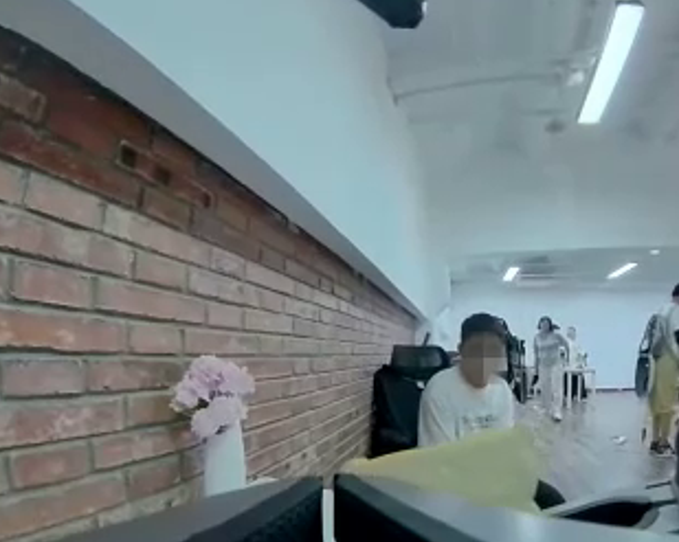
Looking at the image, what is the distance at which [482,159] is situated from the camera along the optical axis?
134.17 inches

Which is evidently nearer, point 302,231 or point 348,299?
point 302,231

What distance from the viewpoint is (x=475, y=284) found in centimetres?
544.4

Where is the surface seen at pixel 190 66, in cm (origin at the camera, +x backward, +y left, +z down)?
(-42.7, 21.0, -30.2)

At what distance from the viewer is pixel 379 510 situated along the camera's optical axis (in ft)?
0.242

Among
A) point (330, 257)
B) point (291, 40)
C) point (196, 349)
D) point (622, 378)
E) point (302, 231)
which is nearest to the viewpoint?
point (196, 349)

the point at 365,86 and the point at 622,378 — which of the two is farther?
the point at 622,378

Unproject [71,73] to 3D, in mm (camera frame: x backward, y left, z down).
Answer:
(-365, 372, -297)

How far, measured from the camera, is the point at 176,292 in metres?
0.545

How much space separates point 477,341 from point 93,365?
47.87 inches

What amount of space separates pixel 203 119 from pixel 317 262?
2.254 feet

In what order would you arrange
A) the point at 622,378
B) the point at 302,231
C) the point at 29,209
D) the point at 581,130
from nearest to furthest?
the point at 29,209
the point at 302,231
the point at 581,130
the point at 622,378

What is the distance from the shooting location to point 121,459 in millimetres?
386

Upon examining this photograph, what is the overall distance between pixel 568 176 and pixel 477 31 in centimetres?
190.6

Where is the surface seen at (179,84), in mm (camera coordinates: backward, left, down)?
(-406, 214, -262)

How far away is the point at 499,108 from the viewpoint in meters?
2.552

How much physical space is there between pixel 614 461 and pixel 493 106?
3.622m

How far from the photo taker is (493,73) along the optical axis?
1.930 meters

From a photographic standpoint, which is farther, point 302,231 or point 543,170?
point 543,170

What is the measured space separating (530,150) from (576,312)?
3.247 metres

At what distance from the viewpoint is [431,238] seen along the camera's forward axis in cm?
353.7

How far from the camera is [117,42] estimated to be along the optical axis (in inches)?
12.55

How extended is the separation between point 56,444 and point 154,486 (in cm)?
19.3
